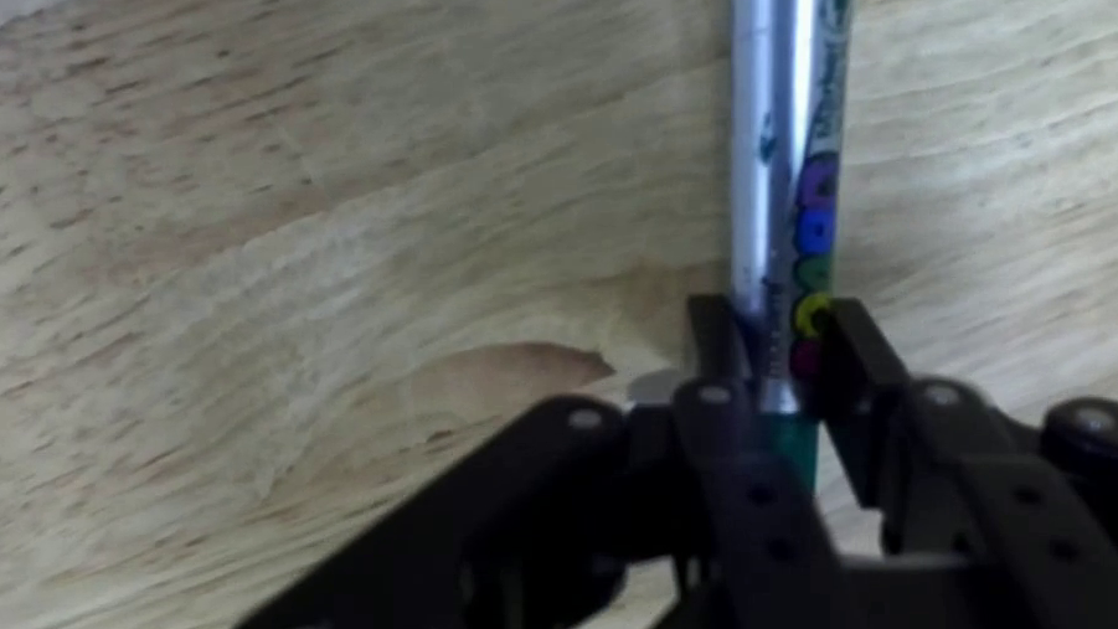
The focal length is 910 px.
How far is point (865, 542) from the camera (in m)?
0.192
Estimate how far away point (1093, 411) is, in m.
0.121
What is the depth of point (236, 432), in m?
0.182
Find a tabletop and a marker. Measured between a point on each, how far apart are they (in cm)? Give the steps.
Tabletop: pixel (190, 235), depth: about 17.2 cm
Marker: pixel (791, 109), depth: about 14.5 cm
Difference in the image plane: about 11.0 cm
Depth difference = 17.2 - 14.5 = 2.7 cm
Total distance = sqrt(difference in the image plane^2 + depth difference^2) = sqrt(11.0^2 + 2.7^2) = 11.3 cm
